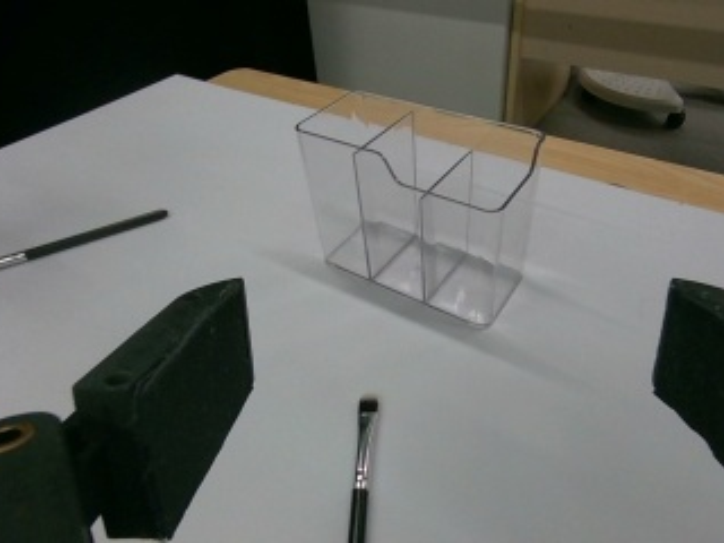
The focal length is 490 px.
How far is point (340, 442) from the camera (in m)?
0.241
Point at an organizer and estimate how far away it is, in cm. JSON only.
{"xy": [421, 173], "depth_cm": 30.8}
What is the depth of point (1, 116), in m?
1.010
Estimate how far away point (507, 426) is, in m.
0.243
